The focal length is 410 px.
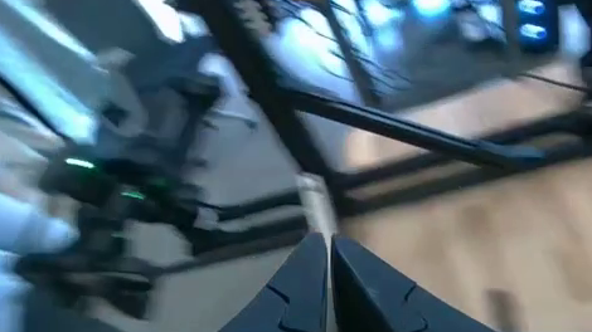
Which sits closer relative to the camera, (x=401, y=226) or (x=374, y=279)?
(x=374, y=279)

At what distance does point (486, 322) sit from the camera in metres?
0.427

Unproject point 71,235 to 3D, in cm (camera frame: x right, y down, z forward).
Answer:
(-27.7, 8.6, 50.3)

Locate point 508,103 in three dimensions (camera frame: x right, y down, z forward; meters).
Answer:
(0.318, -0.093, 0.616)

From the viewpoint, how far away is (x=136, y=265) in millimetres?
509

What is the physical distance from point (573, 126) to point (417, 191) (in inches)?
8.44

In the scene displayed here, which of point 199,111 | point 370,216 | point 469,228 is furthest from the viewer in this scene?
point 199,111

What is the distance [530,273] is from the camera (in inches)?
17.37

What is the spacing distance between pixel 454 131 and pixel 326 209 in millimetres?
239

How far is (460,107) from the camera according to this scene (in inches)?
25.98

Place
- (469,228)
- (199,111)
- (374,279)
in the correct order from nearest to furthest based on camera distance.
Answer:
1. (374,279)
2. (469,228)
3. (199,111)

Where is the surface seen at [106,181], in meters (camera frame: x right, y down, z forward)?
(-0.245, 0.021, 0.532)

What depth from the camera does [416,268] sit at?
1.669 ft

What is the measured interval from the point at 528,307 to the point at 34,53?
8.380 feet

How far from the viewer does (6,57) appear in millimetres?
2091

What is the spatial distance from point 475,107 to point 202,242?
48.0 cm

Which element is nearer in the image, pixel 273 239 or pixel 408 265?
pixel 408 265

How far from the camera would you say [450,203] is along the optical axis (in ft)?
1.814

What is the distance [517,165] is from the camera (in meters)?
0.525

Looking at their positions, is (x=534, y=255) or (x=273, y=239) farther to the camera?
(x=273, y=239)

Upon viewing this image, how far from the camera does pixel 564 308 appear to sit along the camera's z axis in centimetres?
40.2

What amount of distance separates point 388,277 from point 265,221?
574mm

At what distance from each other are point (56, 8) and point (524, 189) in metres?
2.514
